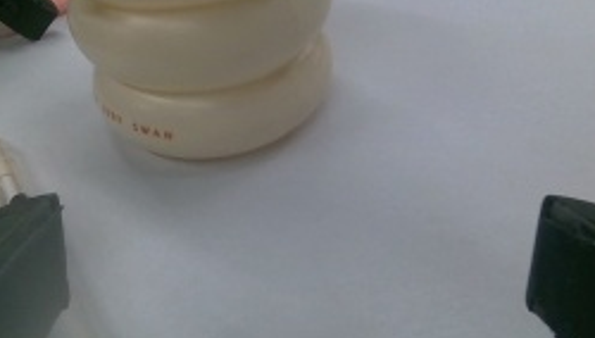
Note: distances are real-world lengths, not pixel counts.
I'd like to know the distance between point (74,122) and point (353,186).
about 13.1 centimetres
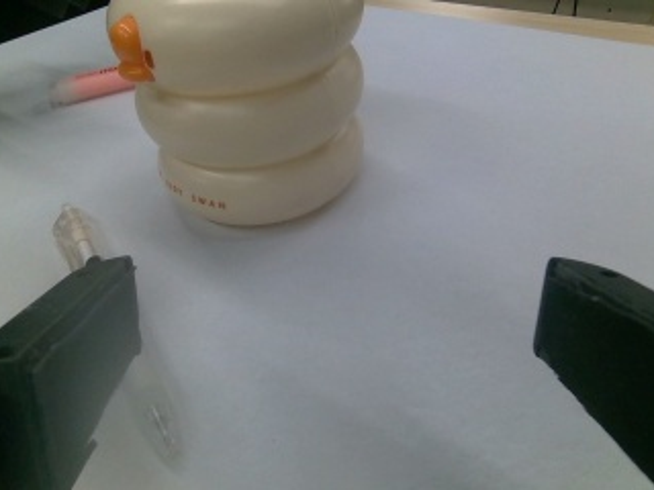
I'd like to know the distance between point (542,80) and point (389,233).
about 17.4 centimetres
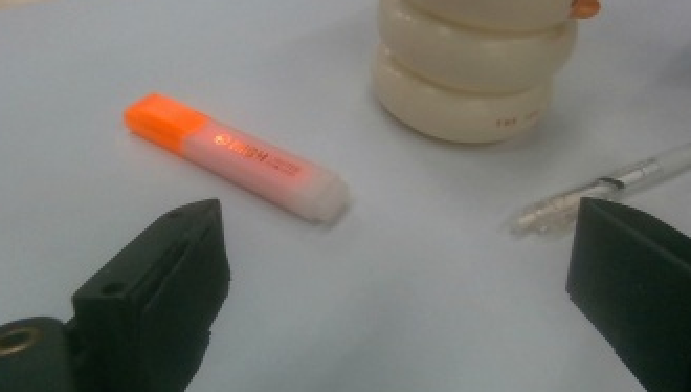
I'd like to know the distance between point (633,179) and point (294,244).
about 17.4 centimetres
